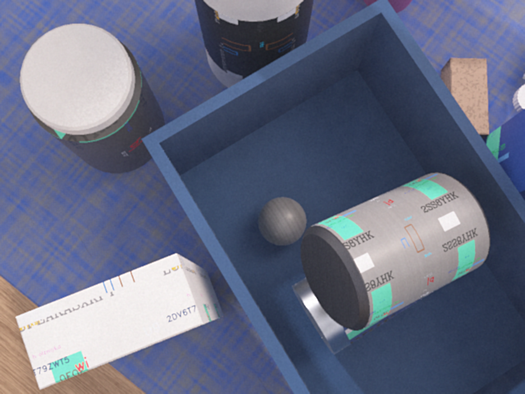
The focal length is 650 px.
> Judging from the image, how far is the box at 117,318 from the can at 394,249? Reply in plain English.
approx 172 mm
> Determine whether the can at 394,249 or the box at 117,318 is closer to the camera. Reply in plain English.
The box.
> What depth does the camera see the ball at 282,221 at? Reply in plain English.
Somewhere near 517 mm.
> How much more remote from the camera is the surface at 378,366 than the jar at 91,96? Reply in plain English.
104 mm more distance.
> Find the distance between the surface at 392,53 and the camera. Reply in plain English.
Depth: 485 mm.
> Let me know the depth of the surface at 390,77. Reply in plain English.
Roughly 516 mm.
